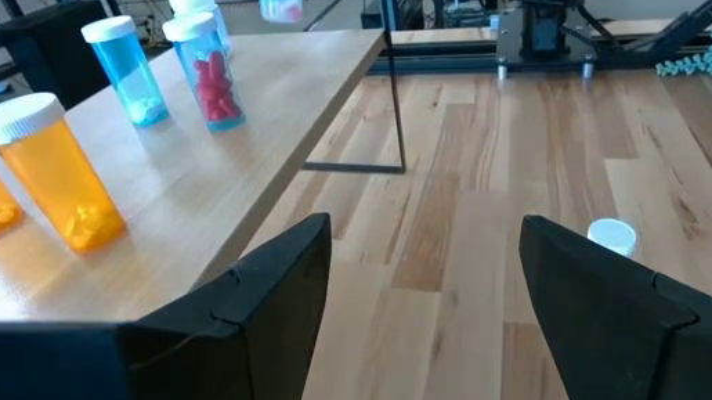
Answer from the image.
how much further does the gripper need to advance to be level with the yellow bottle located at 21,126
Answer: 0.05 m
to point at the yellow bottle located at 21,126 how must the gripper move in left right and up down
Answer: Left 0.14 m, then up 0.01 m
